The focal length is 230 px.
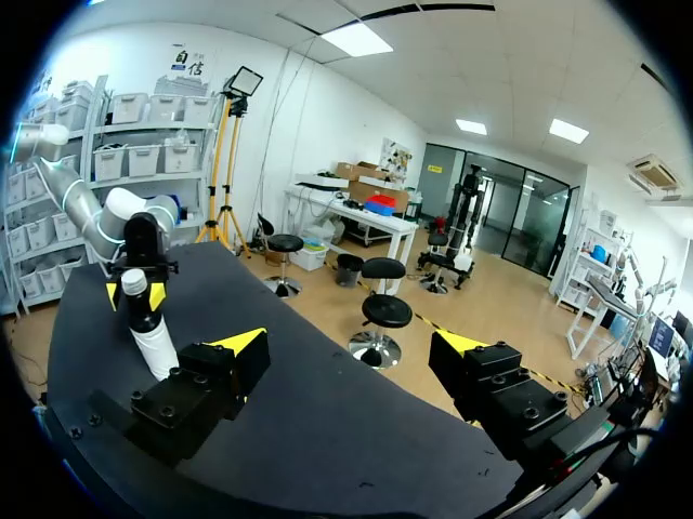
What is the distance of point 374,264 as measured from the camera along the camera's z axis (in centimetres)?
142.0

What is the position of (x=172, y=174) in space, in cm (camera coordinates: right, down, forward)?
(-136.1, -61.3, 126.2)

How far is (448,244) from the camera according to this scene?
2.812 meters

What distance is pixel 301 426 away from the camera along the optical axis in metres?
0.245

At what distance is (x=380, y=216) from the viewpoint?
196.7 centimetres

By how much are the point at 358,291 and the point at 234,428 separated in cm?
201.5

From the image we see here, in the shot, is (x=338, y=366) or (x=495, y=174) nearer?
(x=338, y=366)

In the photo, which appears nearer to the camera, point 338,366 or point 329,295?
point 338,366

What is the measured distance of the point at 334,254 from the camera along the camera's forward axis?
2943mm

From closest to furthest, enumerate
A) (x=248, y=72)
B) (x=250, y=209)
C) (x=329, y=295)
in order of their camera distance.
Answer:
1. (x=248, y=72)
2. (x=329, y=295)
3. (x=250, y=209)

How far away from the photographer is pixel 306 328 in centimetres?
47.2

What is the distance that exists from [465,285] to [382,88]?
313.5 centimetres

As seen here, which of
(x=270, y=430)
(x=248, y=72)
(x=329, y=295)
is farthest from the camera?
(x=329, y=295)

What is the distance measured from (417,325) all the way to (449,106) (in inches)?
129.47

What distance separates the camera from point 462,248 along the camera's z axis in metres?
2.886

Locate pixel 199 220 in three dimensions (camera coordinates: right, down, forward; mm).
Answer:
(-1290, -298, 1618)

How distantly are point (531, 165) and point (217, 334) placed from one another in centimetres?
562.6

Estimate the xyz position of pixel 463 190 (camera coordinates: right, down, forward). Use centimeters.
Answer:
(140.1, -80.1, 252.3)

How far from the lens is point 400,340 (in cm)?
161.1

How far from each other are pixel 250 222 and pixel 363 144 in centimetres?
221.1

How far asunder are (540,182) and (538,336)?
362.7cm

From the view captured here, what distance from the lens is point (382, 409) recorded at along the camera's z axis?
0.283 m

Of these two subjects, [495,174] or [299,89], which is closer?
[299,89]
